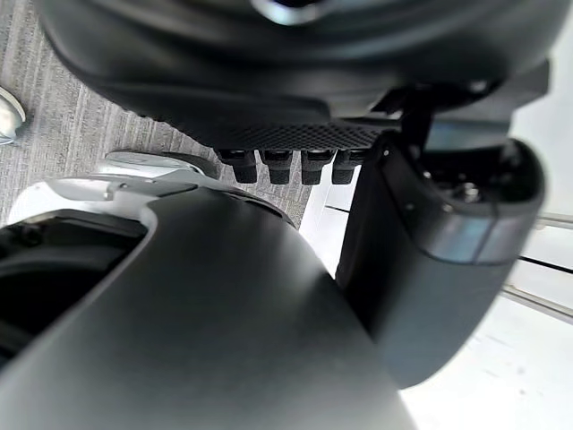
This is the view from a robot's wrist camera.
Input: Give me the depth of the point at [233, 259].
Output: 6.3 centimetres
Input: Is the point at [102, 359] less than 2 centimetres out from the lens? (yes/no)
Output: No
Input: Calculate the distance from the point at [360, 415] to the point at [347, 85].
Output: 6.0 centimetres
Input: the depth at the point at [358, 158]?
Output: 11.6 centimetres
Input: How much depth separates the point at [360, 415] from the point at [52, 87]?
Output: 39.6 centimetres
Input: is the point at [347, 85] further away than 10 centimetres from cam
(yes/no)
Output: No
